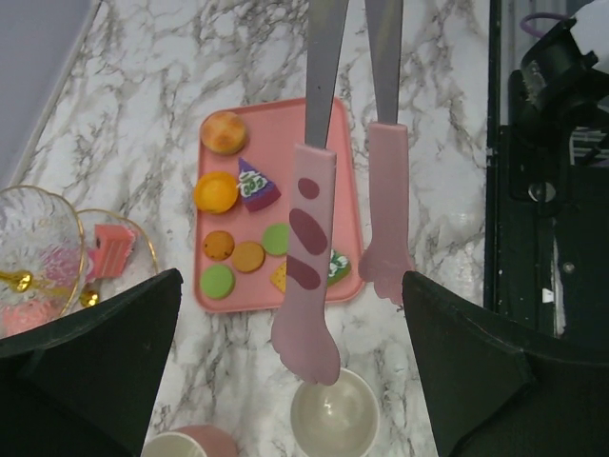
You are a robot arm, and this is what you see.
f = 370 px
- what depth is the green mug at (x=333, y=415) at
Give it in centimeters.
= 40.6
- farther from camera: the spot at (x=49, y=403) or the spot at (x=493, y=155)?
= spot at (x=493, y=155)
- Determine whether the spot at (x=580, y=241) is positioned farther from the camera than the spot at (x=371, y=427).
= Yes.
